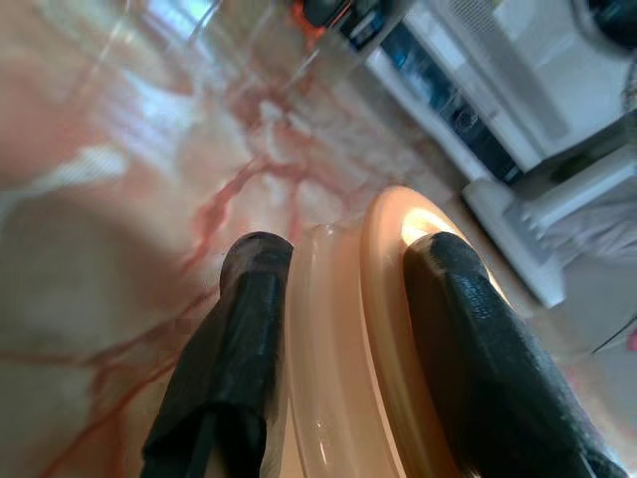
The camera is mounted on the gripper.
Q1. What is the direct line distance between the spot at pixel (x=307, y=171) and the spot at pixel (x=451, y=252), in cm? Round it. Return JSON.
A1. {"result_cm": 22}

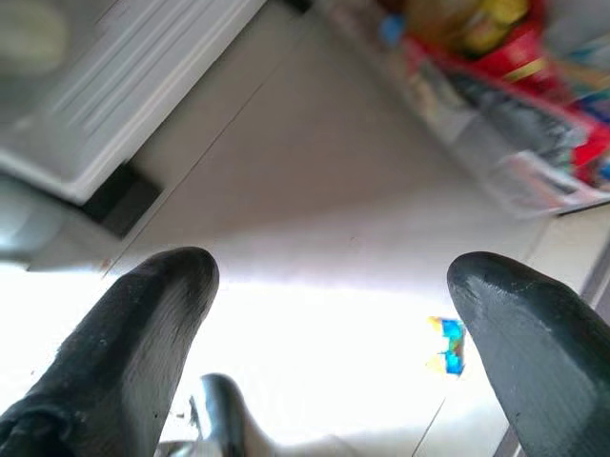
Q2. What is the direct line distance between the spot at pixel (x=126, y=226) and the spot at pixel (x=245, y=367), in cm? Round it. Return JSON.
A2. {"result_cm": 31}

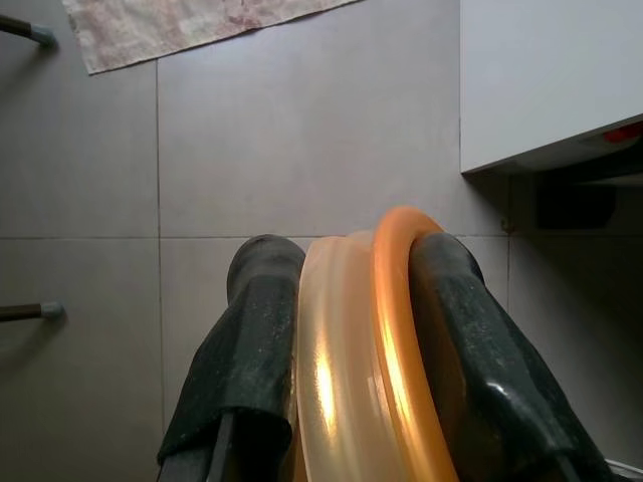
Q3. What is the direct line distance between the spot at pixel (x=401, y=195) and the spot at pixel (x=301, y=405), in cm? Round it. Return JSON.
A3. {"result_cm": 63}

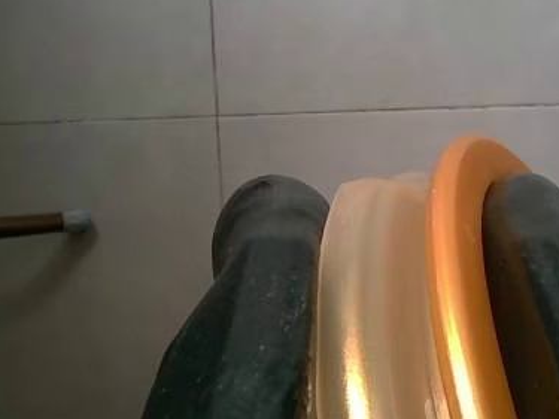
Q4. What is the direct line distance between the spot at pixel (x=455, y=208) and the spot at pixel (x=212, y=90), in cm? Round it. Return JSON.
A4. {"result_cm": 62}

